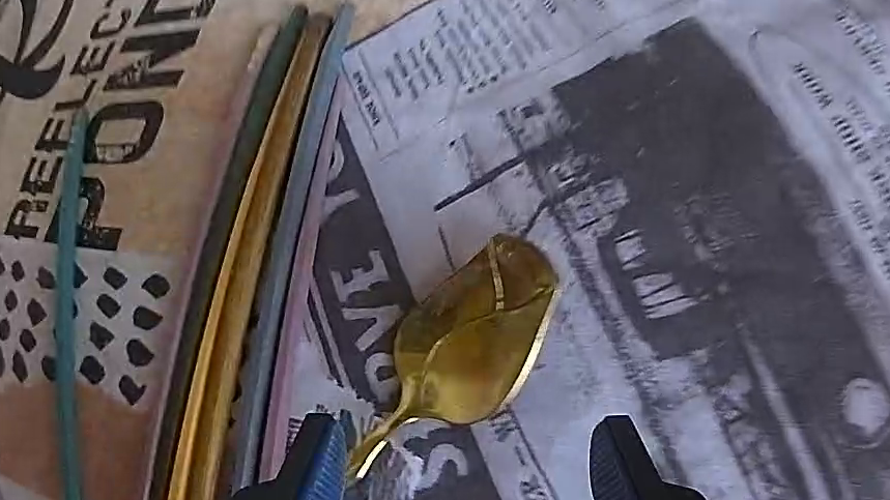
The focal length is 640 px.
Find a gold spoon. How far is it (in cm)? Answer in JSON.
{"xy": [481, 337], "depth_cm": 14.8}
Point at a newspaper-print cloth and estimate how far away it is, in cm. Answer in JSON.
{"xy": [792, 110], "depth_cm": 15.9}
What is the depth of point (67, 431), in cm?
16.9
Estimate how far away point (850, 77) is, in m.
0.159
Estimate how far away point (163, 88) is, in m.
0.209
